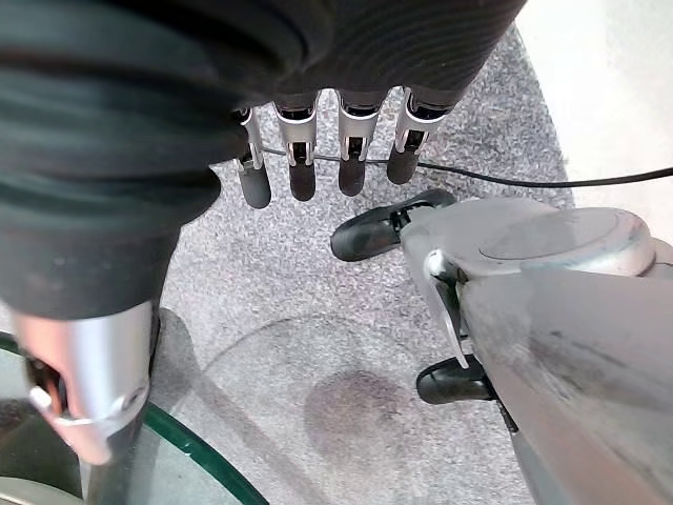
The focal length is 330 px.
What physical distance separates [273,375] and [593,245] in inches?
22.61

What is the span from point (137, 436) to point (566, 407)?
0.119 metres

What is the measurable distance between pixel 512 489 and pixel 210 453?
677 mm

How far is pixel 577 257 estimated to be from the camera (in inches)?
5.48

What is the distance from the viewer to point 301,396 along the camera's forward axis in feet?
2.092

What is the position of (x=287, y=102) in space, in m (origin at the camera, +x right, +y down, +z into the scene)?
(-0.011, -0.054, 0.108)

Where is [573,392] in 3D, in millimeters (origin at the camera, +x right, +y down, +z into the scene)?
(75, 37, 99)

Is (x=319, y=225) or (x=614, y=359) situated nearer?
(x=614, y=359)

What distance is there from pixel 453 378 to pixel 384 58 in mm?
584

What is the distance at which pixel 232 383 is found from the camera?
65.2 centimetres

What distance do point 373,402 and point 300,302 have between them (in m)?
0.234

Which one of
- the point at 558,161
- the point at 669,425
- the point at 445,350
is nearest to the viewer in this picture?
the point at 669,425

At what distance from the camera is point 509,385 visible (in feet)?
0.436

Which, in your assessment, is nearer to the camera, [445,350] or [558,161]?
[558,161]

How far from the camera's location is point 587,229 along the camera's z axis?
0.501 feet

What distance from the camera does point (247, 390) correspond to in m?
0.652

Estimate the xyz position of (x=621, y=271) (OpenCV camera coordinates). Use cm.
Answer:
(11.9, 0.1, 13.2)

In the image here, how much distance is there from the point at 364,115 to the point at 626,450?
0.127 meters

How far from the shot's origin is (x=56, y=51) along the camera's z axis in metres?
0.031

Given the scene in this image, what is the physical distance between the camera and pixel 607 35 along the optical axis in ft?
1.506

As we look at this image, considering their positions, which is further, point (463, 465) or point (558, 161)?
point (463, 465)

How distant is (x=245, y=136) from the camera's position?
0.056m

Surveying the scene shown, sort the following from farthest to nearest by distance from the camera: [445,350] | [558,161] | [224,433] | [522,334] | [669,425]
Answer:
[224,433] > [445,350] > [558,161] > [522,334] > [669,425]
